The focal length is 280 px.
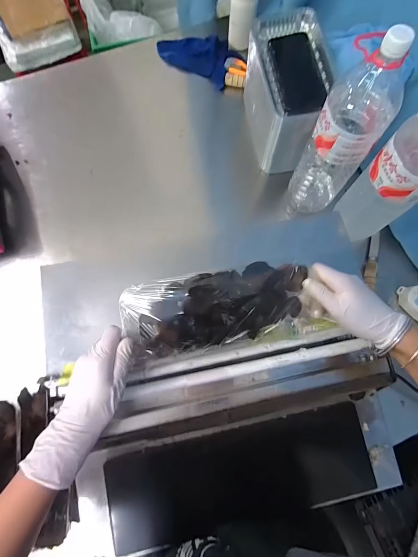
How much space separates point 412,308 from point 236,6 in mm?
802

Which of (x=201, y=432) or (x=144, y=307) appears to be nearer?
(x=144, y=307)

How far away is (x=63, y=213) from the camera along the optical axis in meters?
0.606

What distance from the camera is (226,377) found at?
1.280ft

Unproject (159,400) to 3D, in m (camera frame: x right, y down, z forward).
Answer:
(-0.071, 0.176, 0.400)

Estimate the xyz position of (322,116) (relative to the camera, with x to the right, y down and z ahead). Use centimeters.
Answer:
(18.1, -25.6, 44.6)

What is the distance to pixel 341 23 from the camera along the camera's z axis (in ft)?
1.821

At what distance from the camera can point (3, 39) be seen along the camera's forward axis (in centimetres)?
113.6

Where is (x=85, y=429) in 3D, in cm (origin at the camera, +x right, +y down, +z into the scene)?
(-13.5, 16.5, 30.3)

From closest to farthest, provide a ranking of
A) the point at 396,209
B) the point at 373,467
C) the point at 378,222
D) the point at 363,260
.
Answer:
the point at 373,467
the point at 396,209
the point at 378,222
the point at 363,260

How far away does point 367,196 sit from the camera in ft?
1.624

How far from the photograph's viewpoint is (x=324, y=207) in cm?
63.3

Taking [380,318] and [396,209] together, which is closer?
[380,318]

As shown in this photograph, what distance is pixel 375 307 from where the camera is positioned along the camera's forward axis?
31.9cm

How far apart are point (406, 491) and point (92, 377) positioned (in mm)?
553

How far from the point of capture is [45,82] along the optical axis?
0.778m

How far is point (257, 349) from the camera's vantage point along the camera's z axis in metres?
0.401

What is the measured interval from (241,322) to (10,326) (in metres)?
0.523

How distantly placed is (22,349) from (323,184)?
2.479ft

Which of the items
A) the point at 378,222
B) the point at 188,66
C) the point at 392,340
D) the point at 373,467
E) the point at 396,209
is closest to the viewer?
the point at 392,340

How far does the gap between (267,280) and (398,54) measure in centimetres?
32.0

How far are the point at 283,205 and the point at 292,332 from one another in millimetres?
414

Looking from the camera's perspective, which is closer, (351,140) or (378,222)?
(351,140)
